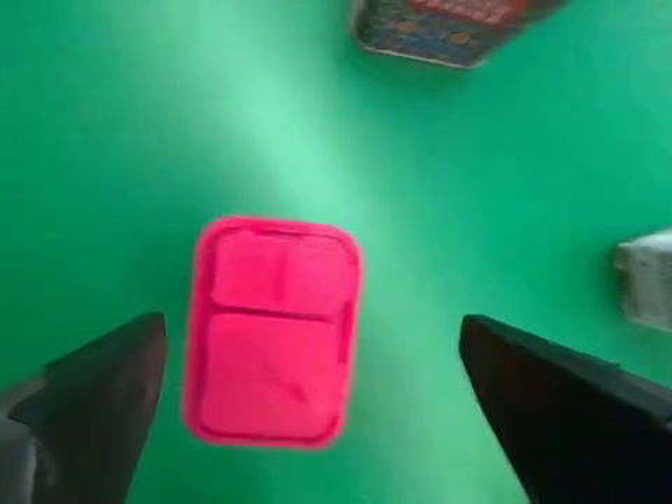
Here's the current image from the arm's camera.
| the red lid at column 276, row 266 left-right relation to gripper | left |
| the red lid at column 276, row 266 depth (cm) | 12 |
